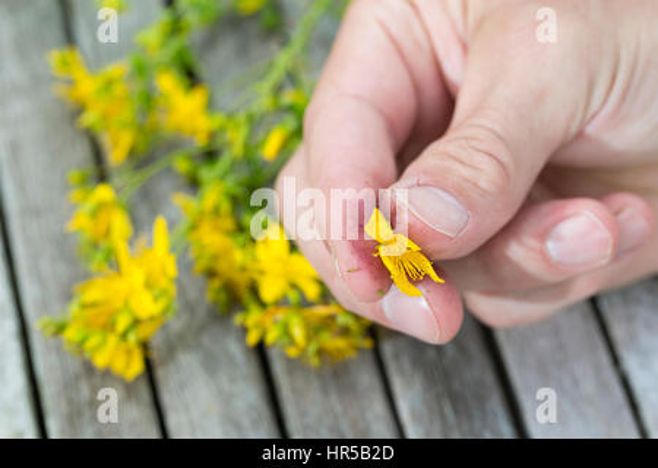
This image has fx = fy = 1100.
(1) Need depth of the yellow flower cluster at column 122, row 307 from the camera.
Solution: about 37.3 cm
